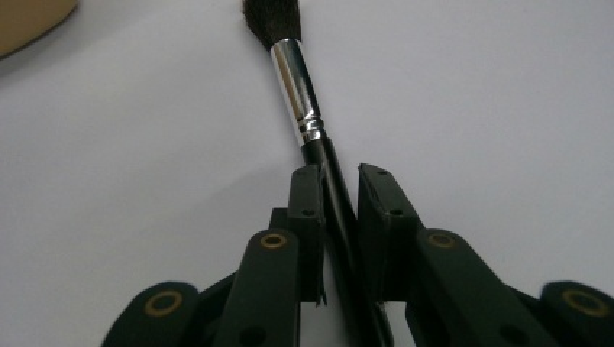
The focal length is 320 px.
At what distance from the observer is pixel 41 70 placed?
0.128 meters

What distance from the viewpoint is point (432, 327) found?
0.062 m

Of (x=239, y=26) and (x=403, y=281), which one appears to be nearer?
(x=403, y=281)

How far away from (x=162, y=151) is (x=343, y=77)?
0.263ft

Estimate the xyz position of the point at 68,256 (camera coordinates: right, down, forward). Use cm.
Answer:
(-8.0, 2.8, 10.4)

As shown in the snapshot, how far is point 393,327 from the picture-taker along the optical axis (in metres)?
0.090

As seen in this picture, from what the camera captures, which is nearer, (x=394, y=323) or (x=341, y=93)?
(x=394, y=323)

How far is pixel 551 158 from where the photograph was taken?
0.129 meters

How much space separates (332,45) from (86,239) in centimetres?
12.4

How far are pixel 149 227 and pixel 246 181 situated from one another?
37mm

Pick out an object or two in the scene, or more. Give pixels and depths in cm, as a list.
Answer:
- brush (293,80): 11.5 cm

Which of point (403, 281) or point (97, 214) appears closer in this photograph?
point (403, 281)

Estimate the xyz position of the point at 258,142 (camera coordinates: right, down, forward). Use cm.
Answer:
(-1.9, -1.2, 12.3)

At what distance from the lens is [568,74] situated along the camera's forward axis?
0.146 meters

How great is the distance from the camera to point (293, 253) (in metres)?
0.062

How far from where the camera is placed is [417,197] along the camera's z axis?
4.70 inches

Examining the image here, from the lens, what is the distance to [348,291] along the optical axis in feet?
0.283
